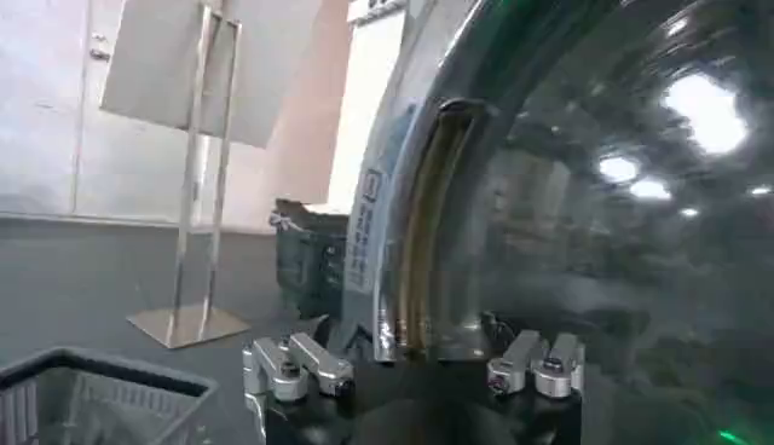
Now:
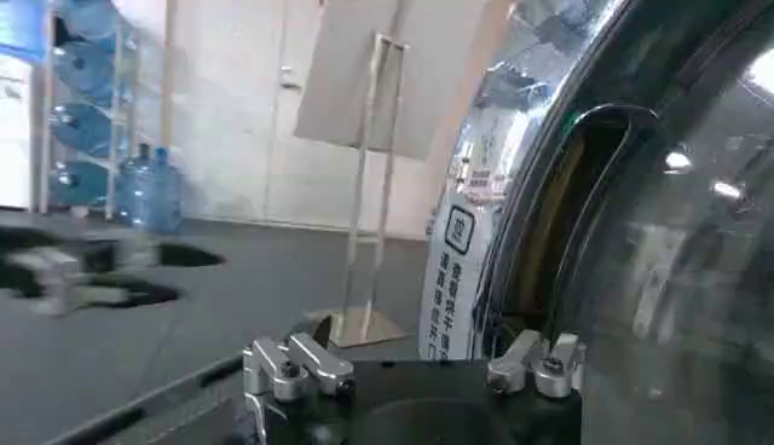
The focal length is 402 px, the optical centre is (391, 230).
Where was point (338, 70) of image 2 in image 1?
[158, 41]
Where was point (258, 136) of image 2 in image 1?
[58, 113]
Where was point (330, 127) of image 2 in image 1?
[151, 104]
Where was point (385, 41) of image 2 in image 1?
[215, 17]
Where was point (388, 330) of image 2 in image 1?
[229, 325]
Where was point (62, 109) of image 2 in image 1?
out of view
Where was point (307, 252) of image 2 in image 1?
[131, 250]
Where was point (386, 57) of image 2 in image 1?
[216, 35]
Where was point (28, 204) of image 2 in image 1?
out of view
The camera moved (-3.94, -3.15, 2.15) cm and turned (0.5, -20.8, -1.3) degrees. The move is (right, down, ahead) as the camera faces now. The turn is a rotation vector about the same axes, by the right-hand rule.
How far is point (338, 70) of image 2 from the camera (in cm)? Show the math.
In image 1: (158, 41)
Lens distortion: small
Without the rotation = (158, 41) rotated by (-0.5, 20.8, 1.3) degrees = (329, 65)
Shift in x = 329 - 338 = -9 px, too small to triangulate
Estimated depth: about 132.3 cm
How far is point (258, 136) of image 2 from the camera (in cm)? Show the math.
In image 1: (58, 113)
Lens distortion: small
Without the rotation = (58, 113) rotated by (-0.5, 20.8, 1.3) degrees = (256, 133)
Shift in y = 133 - 136 = -3 px, too small to triangulate
Estimated depth: about 313.6 cm
